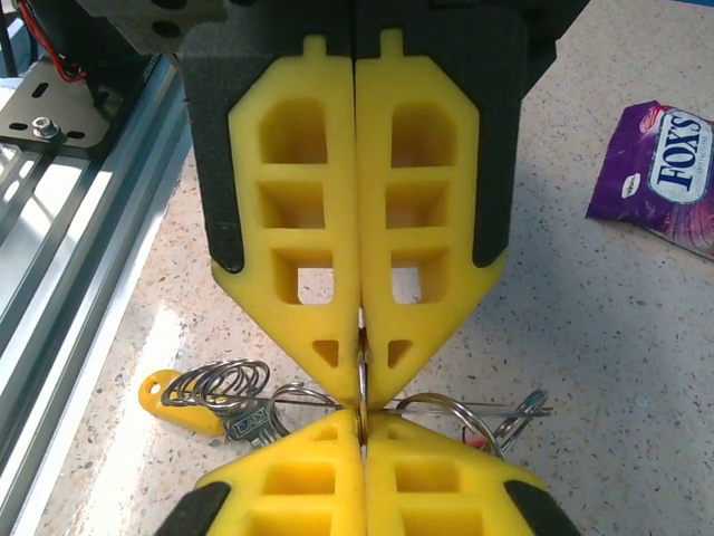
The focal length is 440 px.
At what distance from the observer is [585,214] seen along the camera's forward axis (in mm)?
299

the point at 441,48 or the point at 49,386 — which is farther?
the point at 49,386

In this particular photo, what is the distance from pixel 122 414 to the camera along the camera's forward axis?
0.663 feet

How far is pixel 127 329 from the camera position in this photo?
223 millimetres

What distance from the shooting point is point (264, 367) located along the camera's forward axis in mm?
215

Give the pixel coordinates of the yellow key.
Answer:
[167, 399]

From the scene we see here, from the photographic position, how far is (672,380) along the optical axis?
9.56 inches

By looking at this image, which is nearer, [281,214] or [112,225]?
[281,214]

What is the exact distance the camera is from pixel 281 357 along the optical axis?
0.224 m

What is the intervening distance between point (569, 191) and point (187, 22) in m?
0.290

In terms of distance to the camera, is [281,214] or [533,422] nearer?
[281,214]

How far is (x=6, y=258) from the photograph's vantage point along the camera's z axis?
23.5 centimetres

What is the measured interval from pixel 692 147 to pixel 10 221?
1.439 ft

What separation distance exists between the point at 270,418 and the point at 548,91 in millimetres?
341

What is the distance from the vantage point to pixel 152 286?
0.777 feet

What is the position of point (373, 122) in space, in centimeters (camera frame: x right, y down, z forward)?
(0.2, -2.3, 6.8)

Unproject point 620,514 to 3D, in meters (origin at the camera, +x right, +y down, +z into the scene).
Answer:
(0.124, 0.114, 0.205)
